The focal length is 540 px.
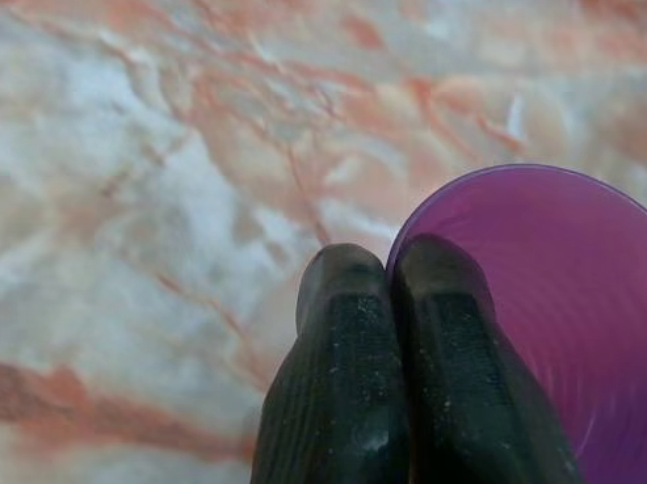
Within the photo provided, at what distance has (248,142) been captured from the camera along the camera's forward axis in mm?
229

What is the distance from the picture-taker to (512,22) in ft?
1.043

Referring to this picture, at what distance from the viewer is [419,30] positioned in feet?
0.963

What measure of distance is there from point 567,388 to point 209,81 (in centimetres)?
19.2

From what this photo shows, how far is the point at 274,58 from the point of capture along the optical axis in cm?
25.9

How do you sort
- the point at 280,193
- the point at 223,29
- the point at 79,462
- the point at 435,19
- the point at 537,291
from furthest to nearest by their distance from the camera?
the point at 435,19 > the point at 223,29 > the point at 280,193 > the point at 79,462 > the point at 537,291

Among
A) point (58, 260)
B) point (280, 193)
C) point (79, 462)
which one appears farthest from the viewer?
point (280, 193)

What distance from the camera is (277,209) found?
0.215 meters

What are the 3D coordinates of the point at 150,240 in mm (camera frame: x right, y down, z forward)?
(-63, 0, 197)

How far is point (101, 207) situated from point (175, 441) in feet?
0.293

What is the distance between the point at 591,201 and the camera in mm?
116

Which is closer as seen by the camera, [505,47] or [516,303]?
[516,303]

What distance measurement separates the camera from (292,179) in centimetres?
22.4

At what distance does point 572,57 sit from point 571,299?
0.240 metres

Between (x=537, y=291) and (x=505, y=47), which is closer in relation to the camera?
(x=537, y=291)

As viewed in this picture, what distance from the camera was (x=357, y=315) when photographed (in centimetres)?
6.8

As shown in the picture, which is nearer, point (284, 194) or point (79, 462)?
point (79, 462)

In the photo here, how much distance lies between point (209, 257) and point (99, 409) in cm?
6.2

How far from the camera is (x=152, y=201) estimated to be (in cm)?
20.5

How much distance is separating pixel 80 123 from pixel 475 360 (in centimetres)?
20.3

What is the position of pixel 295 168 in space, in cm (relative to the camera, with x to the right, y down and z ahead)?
(-1.1, -3.1, 22.7)

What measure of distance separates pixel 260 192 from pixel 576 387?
5.39 inches

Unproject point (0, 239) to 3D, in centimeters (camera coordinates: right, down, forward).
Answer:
(-11.0, -0.1, 18.6)
